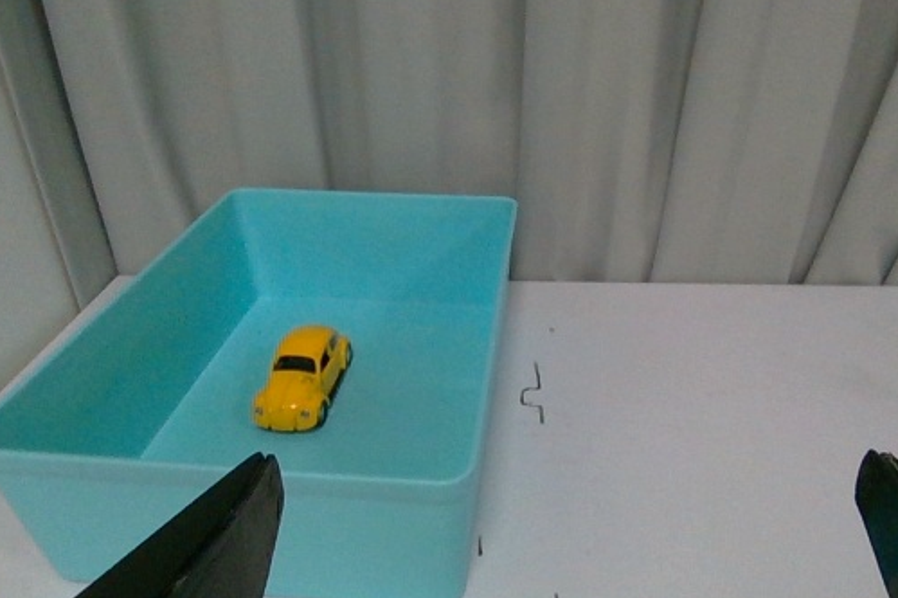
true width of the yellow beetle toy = 4.0 cm
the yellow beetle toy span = 7.8 cm
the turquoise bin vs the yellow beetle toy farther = the yellow beetle toy
